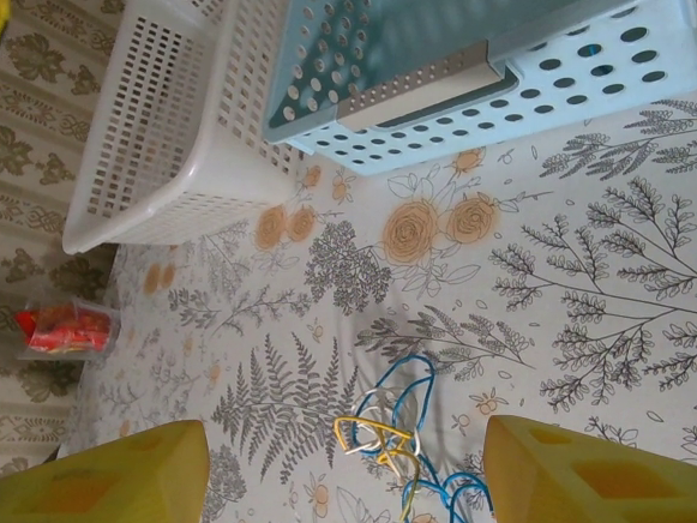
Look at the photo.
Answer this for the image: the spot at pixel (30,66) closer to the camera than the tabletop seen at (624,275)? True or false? False.
